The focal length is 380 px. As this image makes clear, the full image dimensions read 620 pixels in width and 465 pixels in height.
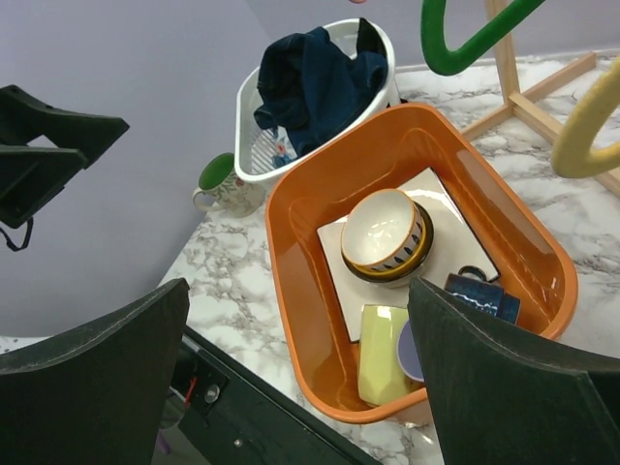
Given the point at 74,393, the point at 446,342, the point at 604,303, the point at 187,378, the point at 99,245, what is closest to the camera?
the point at 74,393

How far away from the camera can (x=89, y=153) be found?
39.5 centimetres

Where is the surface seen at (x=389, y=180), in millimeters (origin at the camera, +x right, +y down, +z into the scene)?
(127, -89, 628)

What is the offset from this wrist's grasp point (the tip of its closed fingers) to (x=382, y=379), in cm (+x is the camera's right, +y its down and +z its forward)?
(8.2, 13.9, 26.6)

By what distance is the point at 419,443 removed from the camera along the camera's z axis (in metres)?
0.451

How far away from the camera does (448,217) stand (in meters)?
0.544

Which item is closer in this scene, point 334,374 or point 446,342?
point 446,342

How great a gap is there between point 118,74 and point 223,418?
0.706 m

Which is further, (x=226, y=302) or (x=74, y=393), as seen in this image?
(x=226, y=302)

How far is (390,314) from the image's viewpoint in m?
0.427

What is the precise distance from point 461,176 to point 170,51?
2.301 feet

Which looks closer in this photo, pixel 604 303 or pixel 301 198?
pixel 604 303

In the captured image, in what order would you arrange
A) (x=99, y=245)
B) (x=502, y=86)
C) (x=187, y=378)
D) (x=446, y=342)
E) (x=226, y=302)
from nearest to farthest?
(x=446, y=342), (x=502, y=86), (x=187, y=378), (x=226, y=302), (x=99, y=245)

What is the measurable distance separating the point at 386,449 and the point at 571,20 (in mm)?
717

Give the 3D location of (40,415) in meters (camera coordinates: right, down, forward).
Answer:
(-0.049, 0.033, 0.068)

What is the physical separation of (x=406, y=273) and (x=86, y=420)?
425 millimetres

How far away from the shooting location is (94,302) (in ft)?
2.754

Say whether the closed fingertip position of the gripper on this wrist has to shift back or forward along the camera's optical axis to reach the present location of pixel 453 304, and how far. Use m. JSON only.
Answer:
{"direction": "back", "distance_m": 0.041}

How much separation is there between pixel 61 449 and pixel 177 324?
6.3cm

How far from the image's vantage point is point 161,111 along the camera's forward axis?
0.862 metres

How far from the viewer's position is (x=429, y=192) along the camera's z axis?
576 millimetres

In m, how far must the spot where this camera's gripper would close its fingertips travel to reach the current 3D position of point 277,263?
0.349

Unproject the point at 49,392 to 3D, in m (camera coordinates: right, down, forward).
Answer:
(-0.049, 0.030, 0.070)

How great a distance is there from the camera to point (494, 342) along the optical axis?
81 mm

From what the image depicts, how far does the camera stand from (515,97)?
0.600 meters

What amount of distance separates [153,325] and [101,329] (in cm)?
2.2

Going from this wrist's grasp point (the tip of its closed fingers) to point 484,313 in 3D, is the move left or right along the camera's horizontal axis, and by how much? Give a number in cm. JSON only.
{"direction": "right", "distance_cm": 5.1}
